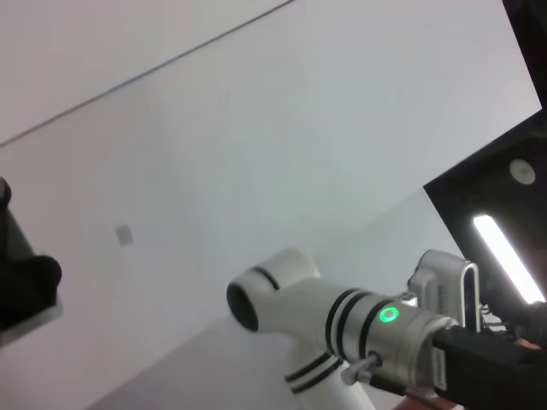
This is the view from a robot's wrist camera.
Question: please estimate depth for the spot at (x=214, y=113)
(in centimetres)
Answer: ~79.7 centimetres.

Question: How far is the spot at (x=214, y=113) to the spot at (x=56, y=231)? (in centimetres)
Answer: ~28.7 centimetres.

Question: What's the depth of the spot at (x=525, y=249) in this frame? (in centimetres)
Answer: ~365.0 centimetres.

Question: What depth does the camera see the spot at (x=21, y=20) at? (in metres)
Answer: ~0.689 metres.

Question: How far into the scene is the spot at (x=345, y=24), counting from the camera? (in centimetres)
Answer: ~85.4 centimetres.

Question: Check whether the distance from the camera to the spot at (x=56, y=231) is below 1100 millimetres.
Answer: Yep.

